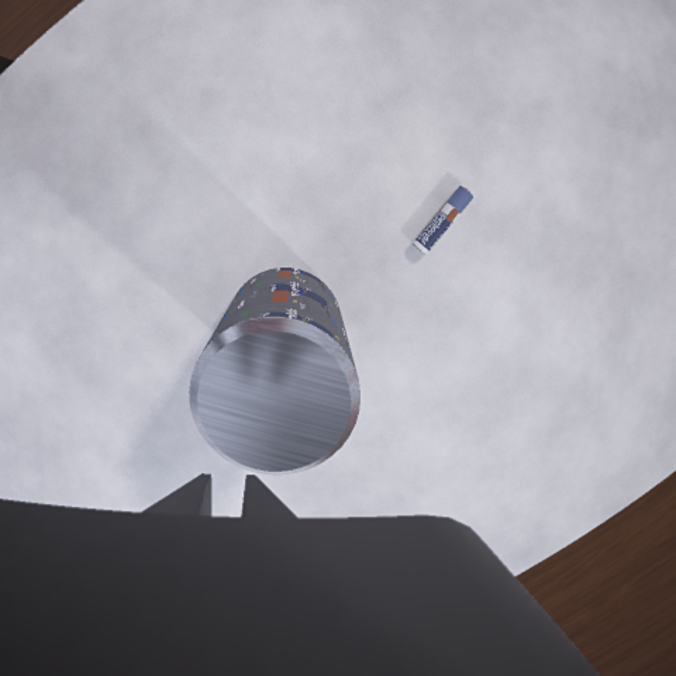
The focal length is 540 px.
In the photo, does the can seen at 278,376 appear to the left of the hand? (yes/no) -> No.
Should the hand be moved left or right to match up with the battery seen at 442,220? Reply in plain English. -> With respect to the fingers, the battery seen at 442,220 is located on the right.
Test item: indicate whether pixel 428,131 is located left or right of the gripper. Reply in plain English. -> From the hand's current position, pixel 428,131 is to the right.
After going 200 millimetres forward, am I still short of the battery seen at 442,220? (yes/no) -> No.
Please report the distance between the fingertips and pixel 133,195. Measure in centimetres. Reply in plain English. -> Pixel 133,195 lies roughly 21 centimetres from the fingertips.
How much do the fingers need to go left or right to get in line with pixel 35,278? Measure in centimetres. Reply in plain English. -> The left/right displacement of pixel 35,278 relative to the tool tip is 14 centimetres to the left.
